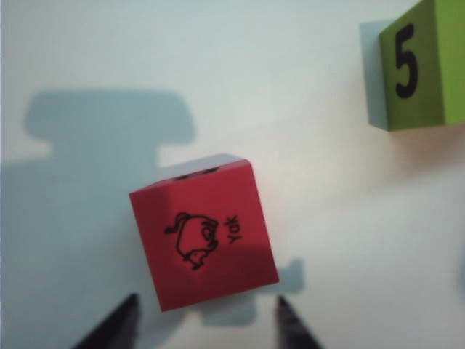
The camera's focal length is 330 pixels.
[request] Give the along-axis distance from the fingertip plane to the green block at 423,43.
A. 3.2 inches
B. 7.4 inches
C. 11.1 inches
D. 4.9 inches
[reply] A
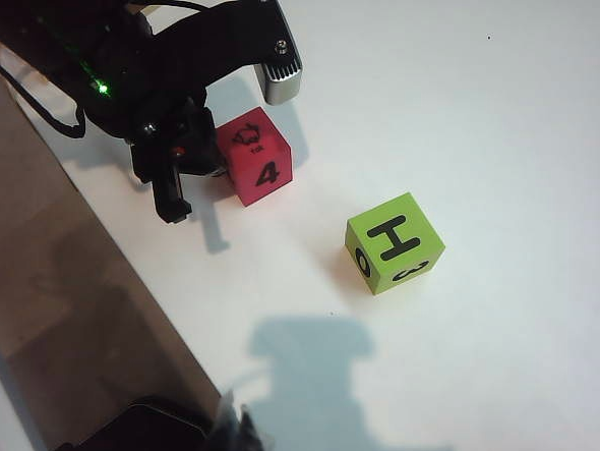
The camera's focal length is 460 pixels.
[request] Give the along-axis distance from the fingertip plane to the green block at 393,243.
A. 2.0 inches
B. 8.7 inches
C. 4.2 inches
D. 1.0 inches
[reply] B
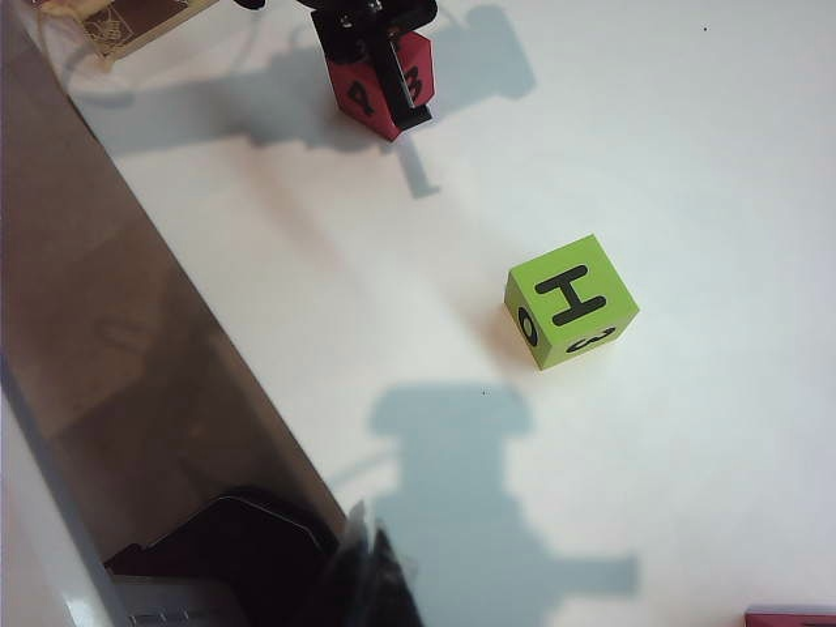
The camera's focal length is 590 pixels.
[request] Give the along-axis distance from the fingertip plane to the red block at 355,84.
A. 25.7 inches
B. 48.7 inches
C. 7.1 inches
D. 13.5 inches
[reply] D
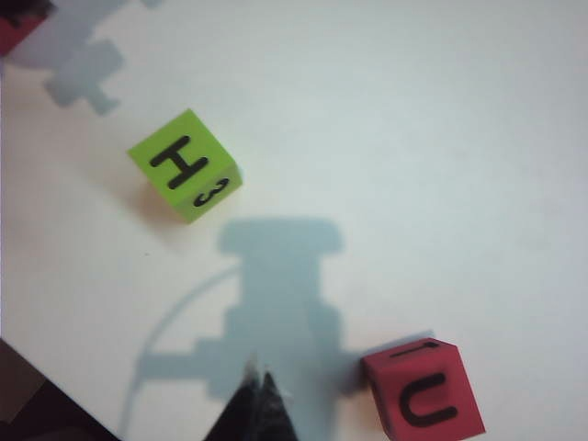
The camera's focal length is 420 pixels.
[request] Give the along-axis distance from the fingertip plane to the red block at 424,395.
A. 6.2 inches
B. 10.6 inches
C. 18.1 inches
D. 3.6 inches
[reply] D
